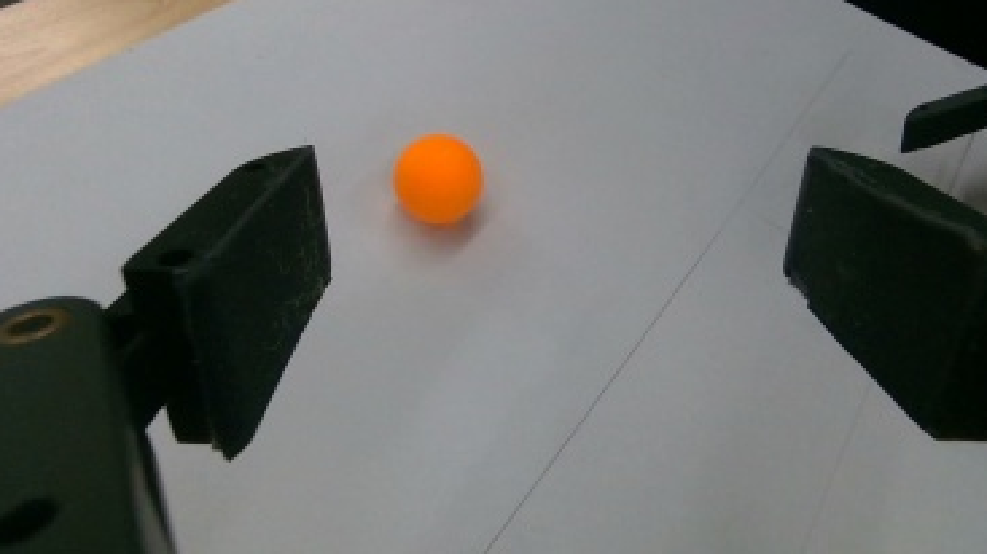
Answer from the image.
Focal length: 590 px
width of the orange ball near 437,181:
4 cm.
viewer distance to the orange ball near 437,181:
25 cm.
